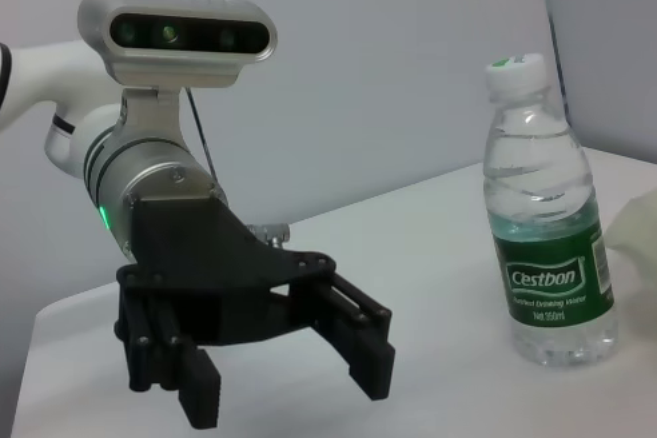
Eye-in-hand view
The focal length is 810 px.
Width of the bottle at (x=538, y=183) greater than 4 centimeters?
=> yes
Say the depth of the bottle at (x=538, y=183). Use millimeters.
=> The bottle at (x=538, y=183) sits about 441 millimeters away.
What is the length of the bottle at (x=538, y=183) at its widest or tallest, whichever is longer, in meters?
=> I'd guess 0.179 meters.
